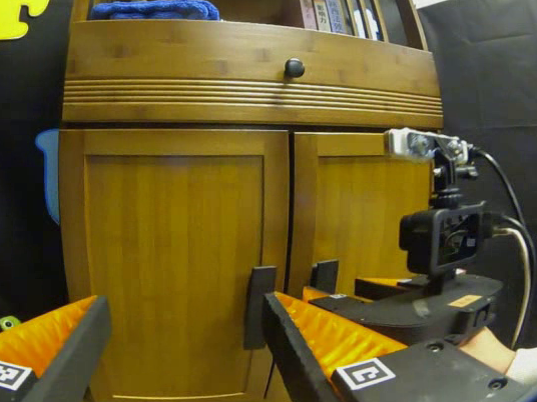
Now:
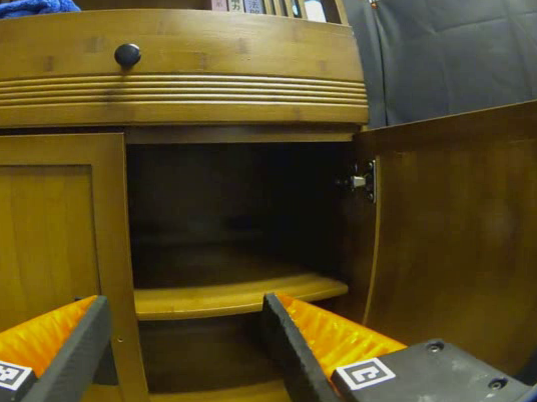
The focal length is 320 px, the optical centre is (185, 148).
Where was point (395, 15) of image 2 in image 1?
[433, 24]
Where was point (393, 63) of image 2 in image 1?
hidden
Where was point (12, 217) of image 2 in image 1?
[187, 202]
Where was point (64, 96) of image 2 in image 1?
[240, 98]
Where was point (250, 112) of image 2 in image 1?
[373, 119]
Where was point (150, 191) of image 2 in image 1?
hidden
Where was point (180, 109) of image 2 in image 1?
[329, 114]
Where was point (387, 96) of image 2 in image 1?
hidden
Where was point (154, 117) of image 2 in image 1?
[311, 119]
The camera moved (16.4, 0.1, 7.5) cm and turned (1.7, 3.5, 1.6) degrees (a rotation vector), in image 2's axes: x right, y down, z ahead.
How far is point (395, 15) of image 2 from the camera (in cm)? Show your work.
In image 1: (433, 24)
Lens distortion: too large to triangulate
Estimated depth ≈ 102.7 cm
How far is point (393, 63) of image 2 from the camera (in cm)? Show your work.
In image 1: hidden, so can't triangulate
Estimated depth ≈ 105.8 cm
